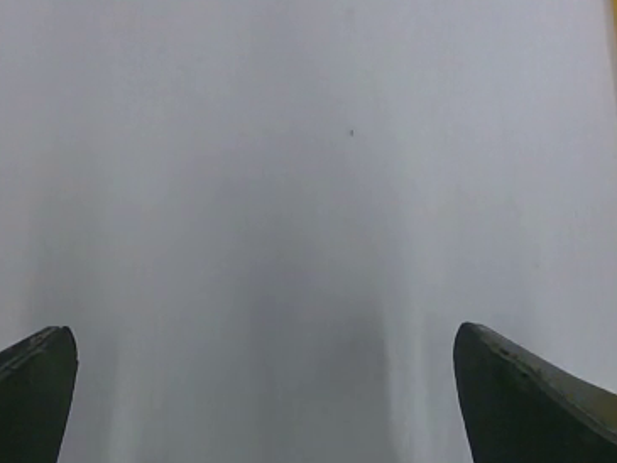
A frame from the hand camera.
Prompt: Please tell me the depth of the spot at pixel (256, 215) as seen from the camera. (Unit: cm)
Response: 19.8 centimeters

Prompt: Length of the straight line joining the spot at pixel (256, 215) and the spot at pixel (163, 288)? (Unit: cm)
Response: 3.5 centimeters

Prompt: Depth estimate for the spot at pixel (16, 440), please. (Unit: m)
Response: 0.111 meters

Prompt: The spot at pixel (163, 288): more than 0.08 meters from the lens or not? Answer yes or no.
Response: Yes

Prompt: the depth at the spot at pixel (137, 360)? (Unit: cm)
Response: 18.6 centimeters

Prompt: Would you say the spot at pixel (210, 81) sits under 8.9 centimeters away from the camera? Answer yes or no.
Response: No

